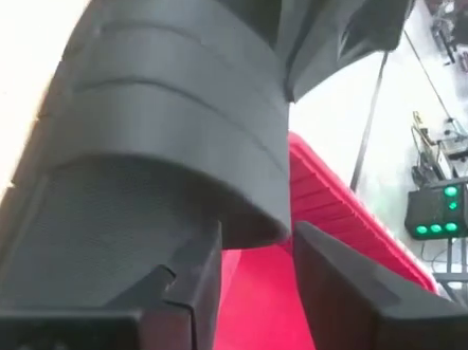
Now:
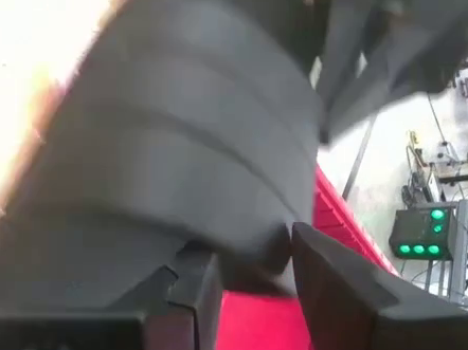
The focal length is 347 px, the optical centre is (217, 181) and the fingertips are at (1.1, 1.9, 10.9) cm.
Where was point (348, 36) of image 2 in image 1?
[300, 3]
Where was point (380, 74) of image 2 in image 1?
[330, 34]
